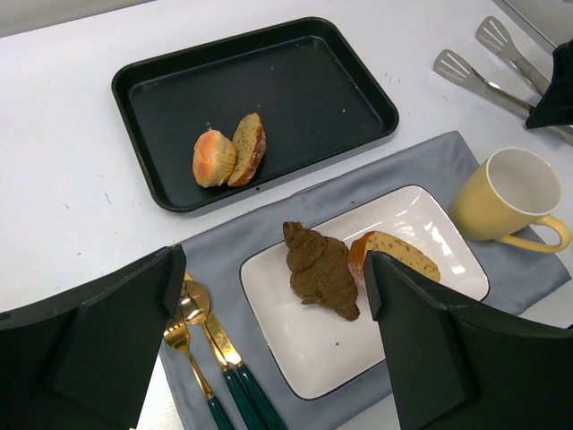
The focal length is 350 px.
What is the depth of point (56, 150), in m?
0.437
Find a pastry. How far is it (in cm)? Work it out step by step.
Position in the image: (216, 154)
Edges: (214, 130), (214, 185)
Apparent span = 185 - 130 = 55 px
True span ≈ 6.3 cm
Depth = focal length * true span / apparent span = 350 * 6.3 / 55 = 40.1 cm
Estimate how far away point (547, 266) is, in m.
0.422
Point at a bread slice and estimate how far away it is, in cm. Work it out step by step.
Position in the image: (249, 139)
Edges: (236, 148), (264, 152)
Apparent span = sqrt((264 - 236)^2 + (152 - 148)^2) = 28 px
True span ≈ 3.4 cm
Depth = focal length * true span / apparent span = 350 * 3.4 / 28 = 42.5 cm
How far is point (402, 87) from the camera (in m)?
0.533
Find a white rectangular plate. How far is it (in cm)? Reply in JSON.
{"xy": [320, 349], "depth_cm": 36.1}
